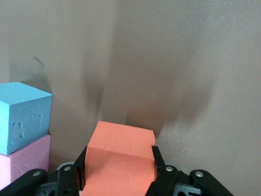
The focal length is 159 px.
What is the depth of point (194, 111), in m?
0.168
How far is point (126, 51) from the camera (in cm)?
17.3
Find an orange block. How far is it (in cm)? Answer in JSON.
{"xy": [120, 161], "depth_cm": 12.0}
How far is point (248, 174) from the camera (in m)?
0.166
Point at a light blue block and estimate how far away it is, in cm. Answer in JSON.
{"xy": [24, 114], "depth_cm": 17.6}
